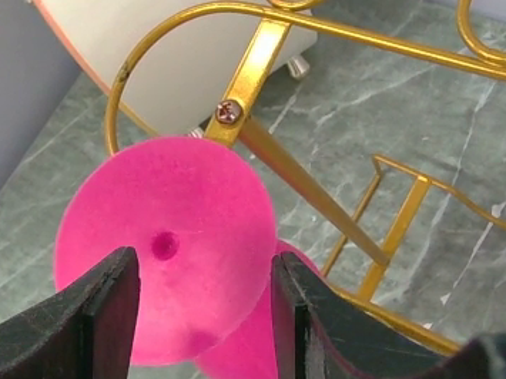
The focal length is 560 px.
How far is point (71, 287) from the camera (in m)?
0.12
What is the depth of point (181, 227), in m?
0.18
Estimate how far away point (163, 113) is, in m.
0.47
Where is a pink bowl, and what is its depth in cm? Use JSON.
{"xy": [181, 200], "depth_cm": 18.5}
